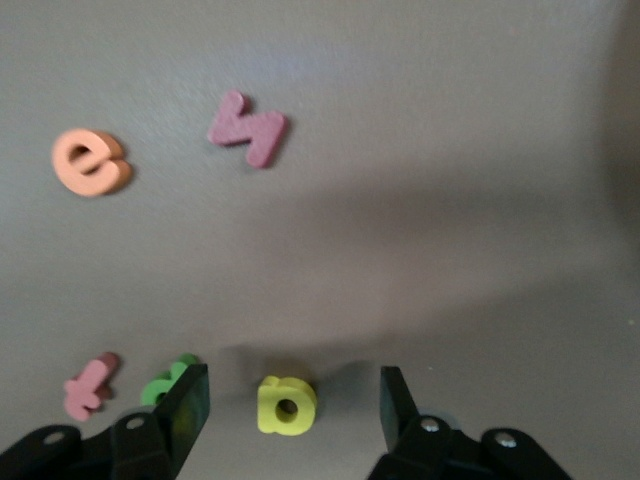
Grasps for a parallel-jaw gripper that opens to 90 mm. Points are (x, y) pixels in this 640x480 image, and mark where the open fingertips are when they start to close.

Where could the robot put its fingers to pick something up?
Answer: [[196, 99], [304, 160]]

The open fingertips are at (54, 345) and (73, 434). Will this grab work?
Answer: No

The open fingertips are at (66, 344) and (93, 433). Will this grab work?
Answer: Yes

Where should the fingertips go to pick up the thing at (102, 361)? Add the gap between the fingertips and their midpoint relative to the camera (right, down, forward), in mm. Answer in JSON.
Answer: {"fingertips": [[59, 355], [128, 407]], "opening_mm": 40, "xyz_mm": [-106, 65, 178]}

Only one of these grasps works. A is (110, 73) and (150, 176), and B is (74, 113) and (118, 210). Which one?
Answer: B

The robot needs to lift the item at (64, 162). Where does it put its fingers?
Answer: [[87, 104], [101, 221]]

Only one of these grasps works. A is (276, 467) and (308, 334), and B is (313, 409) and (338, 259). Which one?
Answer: A

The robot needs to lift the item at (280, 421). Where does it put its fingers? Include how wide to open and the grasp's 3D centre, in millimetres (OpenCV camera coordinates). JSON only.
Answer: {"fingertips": [[237, 393], [341, 413]], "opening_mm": 47, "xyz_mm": [-15, 72, 172]}

